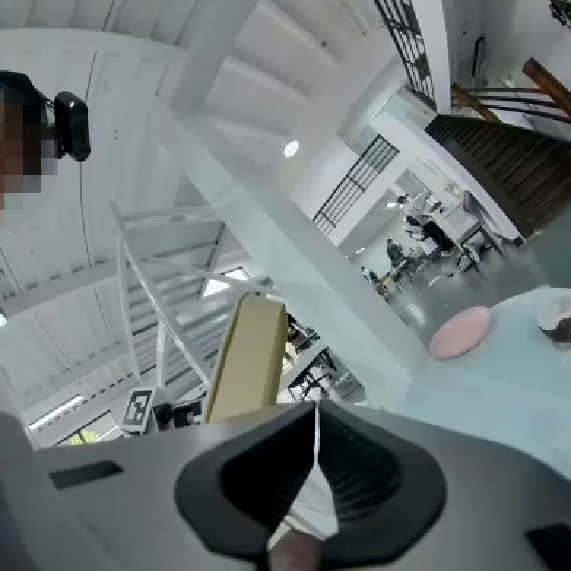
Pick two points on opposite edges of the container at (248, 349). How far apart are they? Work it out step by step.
Real size: about 5.9 cm
Edges: (217, 354), (281, 369)
Size in the image = sqrt((281 - 217)^2 + (369 - 354)^2) = 66 px
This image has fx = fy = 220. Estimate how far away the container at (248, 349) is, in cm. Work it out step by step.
Depth = focal length * real size / size in the image = 220 * 5.9 / 66 = 19.7 cm
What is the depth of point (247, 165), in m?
1.001
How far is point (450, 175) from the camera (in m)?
2.268
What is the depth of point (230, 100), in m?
3.702
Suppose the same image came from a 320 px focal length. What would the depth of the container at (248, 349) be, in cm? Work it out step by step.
Depth = focal length * real size / size in the image = 320 * 5.9 / 66 = 28.6 cm
